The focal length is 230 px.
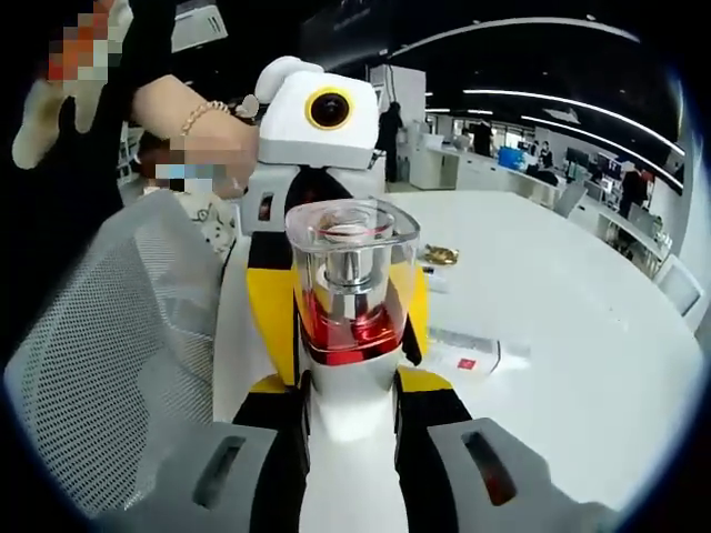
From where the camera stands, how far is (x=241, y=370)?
0.20m

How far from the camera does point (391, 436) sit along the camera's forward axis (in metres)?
0.15

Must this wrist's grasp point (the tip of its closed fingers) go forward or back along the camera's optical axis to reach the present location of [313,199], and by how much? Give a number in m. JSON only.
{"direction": "forward", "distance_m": 0.034}

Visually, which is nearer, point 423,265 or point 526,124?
point 423,265

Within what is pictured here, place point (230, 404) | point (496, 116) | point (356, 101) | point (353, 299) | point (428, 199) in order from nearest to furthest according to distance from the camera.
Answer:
point (353, 299) < point (356, 101) < point (230, 404) < point (428, 199) < point (496, 116)

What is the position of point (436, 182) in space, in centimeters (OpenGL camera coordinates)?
(142.2, 143.3, -362.1)

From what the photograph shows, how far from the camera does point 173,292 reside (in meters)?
0.24

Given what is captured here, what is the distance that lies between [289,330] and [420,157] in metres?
3.95

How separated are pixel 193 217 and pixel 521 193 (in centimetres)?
301.8

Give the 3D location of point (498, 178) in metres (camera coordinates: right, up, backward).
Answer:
(1.657, 1.010, -2.151)

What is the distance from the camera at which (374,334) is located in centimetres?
8.0

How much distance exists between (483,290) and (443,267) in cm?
7.8

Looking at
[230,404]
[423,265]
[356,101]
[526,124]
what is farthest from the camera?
[526,124]

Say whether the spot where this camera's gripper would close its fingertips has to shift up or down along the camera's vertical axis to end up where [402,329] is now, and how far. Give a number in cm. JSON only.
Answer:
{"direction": "up", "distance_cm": 3.2}

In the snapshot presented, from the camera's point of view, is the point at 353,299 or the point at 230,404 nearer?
the point at 353,299

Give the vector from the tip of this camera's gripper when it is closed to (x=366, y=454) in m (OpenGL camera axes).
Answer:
(-0.001, -0.086, -0.008)

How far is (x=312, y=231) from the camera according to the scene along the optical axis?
7.1 centimetres

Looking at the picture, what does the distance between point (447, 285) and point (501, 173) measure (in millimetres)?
2582

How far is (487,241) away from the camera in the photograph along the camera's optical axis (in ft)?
1.45

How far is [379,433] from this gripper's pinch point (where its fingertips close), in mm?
80

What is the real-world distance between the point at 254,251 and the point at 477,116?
241.52 inches

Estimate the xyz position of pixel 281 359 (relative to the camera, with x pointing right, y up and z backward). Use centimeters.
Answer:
(-2.9, -3.7, -8.7)

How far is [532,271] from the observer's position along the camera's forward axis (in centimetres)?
34.2

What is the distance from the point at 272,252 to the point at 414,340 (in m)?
0.09

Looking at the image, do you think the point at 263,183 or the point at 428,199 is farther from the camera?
the point at 428,199

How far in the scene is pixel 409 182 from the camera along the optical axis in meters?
3.89

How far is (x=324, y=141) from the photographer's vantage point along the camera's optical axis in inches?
5.09
